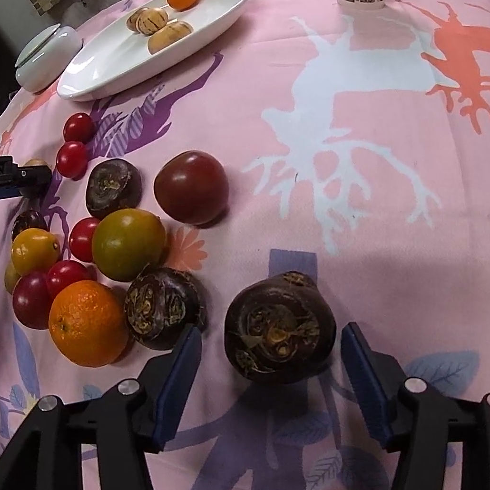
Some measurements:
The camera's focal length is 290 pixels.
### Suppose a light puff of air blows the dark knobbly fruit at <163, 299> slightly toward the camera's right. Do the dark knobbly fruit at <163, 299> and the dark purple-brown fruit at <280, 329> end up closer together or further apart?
closer together

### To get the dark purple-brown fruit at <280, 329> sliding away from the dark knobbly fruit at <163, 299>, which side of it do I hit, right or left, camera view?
left

